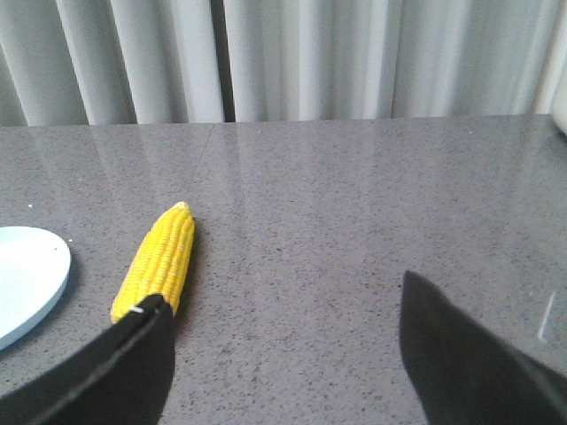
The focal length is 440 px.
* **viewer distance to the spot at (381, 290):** 40.1 centimeters
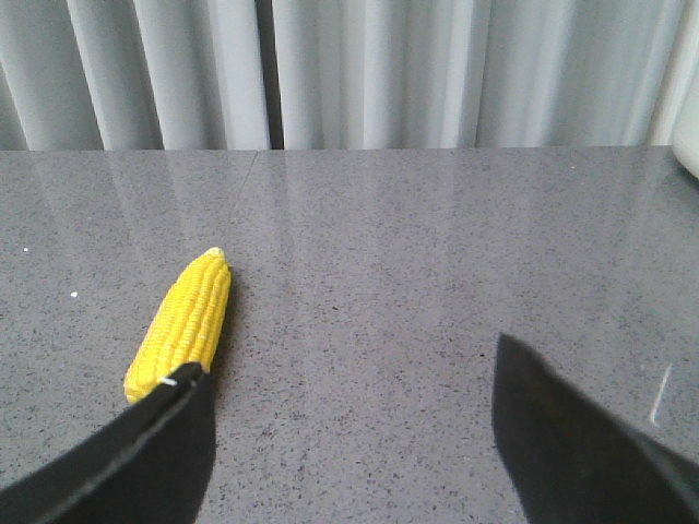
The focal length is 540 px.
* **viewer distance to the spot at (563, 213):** 58.9 centimeters
